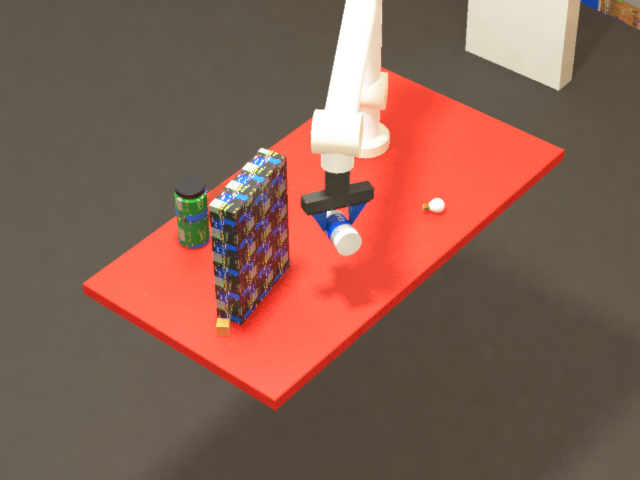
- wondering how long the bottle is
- 0.09 m
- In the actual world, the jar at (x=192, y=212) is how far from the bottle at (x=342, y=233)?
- 0.36 m
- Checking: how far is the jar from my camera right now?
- 3.26 m
